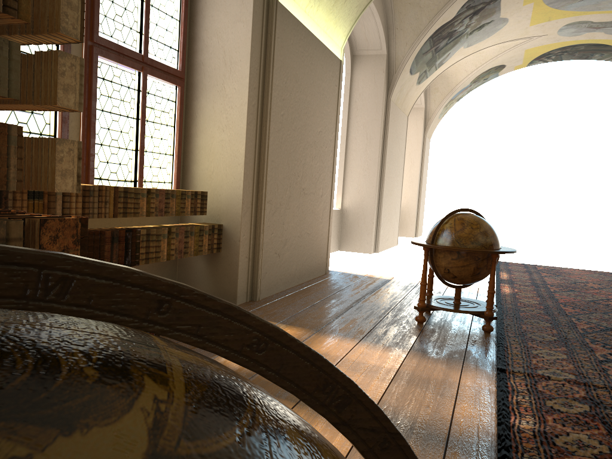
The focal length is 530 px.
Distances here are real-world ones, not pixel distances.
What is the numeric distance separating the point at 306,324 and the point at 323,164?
4021 millimetres

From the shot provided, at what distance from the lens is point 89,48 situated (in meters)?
5.19

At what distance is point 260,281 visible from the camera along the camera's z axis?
7224 millimetres

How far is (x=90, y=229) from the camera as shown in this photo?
4.74 metres

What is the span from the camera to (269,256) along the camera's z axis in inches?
293

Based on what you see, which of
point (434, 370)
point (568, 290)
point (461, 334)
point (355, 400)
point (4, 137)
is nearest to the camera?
point (355, 400)

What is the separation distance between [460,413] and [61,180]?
3007 millimetres

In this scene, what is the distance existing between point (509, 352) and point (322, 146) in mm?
5061

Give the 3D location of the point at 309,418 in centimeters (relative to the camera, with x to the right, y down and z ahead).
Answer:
(2, 119, 354)

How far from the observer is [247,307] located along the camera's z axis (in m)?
6.75

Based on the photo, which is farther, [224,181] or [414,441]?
[224,181]

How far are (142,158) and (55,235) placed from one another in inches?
141

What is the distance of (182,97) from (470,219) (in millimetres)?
3881

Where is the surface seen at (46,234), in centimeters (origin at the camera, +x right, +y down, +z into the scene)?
(-126, -3, 257)

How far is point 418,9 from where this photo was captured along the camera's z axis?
1298 centimetres

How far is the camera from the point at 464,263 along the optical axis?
20.5 ft

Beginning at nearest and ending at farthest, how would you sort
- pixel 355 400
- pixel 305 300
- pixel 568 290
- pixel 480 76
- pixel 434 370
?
pixel 355 400, pixel 434 370, pixel 305 300, pixel 568 290, pixel 480 76

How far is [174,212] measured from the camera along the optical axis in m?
5.78

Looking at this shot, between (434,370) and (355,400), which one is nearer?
(355,400)

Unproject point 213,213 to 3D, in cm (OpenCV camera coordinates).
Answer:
(-120, -34, 686)

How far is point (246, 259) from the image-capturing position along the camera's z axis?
6.97 m

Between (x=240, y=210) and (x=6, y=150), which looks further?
(x=240, y=210)

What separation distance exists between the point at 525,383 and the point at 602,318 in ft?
12.6
